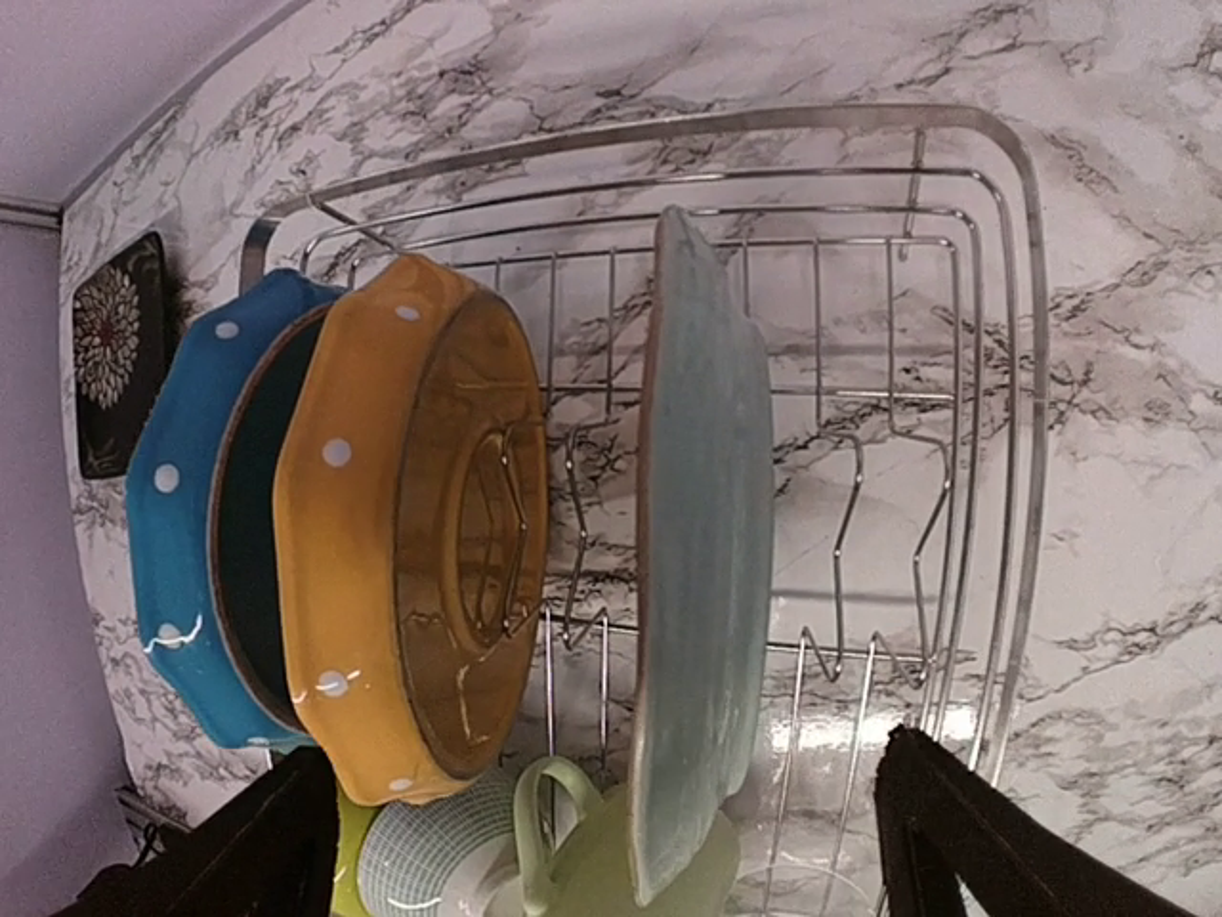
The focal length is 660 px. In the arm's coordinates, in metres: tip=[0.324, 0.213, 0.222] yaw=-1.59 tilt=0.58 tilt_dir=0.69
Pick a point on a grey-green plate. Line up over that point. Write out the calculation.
Grey-green plate: pixel (703, 554)
Going straight down, the gripper lands at: (635, 751)
Error right in the image ≈ 0.006 m
Error up in the image ≈ 0.032 m
Image right, in the arm's axes = (cos(yaw), sin(yaw)) = (cos(-1.59), sin(-1.59)) = (-0.019, -1.000)
Image up, in the arm's axes = (-sin(yaw), cos(yaw)) = (1.000, -0.019)
Move = error right * image right + error up * image up = 0.006 * (-0.019, -1.000) + 0.032 * (1.000, -0.019) = (0.032, -0.007) m
Goal = tip + move = (0.324, 0.213) + (0.032, -0.007) = (0.356, 0.206) m
Distance to move = sqrt(0.032^2 + (-0.007)^2) = 0.033 m
Lined up before the move (within 0.02 m)? 0.033 >= 0.02, so no
